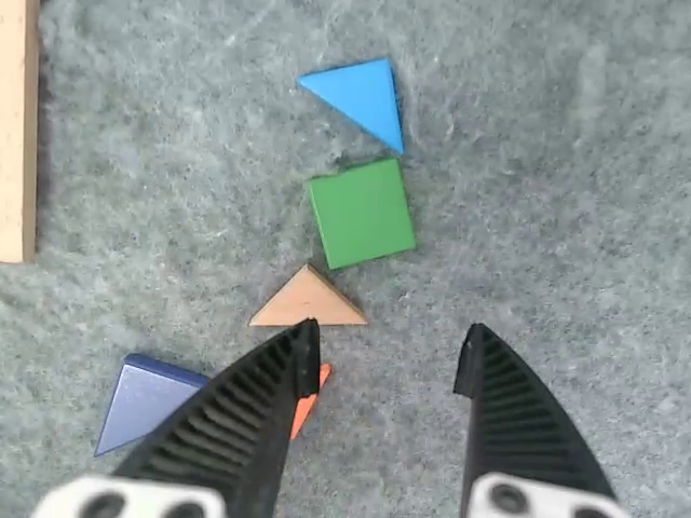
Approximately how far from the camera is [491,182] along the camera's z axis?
200mm

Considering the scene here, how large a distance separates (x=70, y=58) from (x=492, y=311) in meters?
0.194

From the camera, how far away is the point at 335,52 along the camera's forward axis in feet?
0.598

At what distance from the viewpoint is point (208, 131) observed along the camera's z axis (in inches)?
7.40

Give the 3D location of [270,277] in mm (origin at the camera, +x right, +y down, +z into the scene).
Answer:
(-29, 10, 204)

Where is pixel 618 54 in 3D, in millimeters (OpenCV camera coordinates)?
(107, -77, 189)

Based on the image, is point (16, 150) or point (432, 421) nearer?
point (16, 150)

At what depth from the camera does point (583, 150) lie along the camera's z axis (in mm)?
199

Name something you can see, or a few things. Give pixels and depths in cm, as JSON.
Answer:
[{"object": "green square", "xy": [361, 213], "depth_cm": 19.2}, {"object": "blue triangle", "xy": [361, 95], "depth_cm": 18.2}, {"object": "tan triangle", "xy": [310, 302], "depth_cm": 20.3}]

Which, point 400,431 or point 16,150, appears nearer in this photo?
point 16,150

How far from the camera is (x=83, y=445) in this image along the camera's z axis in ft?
0.719

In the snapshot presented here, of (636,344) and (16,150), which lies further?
(636,344)

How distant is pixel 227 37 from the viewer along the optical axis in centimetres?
17.9

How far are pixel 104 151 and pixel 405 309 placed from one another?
136mm

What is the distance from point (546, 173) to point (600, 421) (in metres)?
0.123

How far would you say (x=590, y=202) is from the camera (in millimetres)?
205

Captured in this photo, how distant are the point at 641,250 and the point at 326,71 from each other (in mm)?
153

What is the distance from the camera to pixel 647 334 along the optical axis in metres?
0.222
